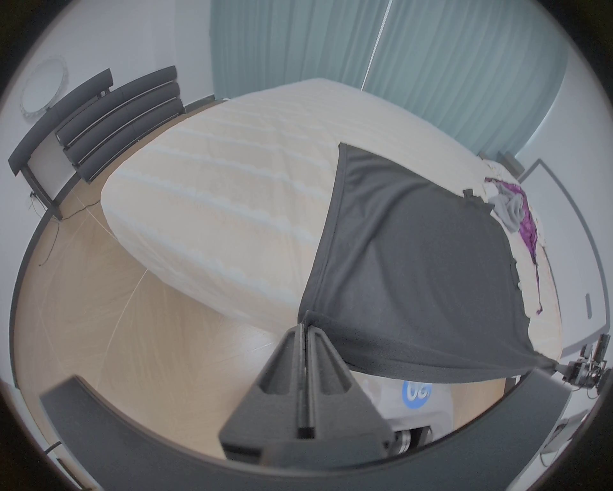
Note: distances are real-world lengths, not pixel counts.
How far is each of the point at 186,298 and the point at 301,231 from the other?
56.2cm

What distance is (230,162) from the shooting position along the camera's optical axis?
0.24m

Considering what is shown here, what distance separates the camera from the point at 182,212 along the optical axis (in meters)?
0.19

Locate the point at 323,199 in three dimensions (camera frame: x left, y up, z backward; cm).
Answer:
(-2.6, 6.5, -23.4)

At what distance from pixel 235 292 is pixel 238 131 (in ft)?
1.06

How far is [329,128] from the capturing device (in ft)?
1.20

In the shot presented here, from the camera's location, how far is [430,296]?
0.18m

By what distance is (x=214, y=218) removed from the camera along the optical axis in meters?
0.19

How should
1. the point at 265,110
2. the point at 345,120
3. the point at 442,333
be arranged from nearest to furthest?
the point at 442,333, the point at 265,110, the point at 345,120

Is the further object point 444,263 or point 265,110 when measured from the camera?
point 265,110

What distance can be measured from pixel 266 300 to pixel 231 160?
228 millimetres

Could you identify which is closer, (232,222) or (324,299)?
(324,299)

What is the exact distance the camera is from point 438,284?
0.635 ft

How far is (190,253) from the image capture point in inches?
6.97

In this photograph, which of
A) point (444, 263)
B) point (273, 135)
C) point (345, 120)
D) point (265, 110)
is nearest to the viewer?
point (444, 263)

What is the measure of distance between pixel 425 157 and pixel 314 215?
0.48 meters

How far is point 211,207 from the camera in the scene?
0.638 ft

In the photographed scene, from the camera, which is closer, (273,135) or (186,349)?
(273,135)

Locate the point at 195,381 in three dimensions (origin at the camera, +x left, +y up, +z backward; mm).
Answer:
(356, -441, -377)

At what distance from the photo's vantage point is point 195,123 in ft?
0.98

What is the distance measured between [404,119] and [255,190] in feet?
3.05

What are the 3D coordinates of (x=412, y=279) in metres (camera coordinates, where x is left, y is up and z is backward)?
(-0.138, -0.045, -0.190)

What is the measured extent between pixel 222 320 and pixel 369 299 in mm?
516
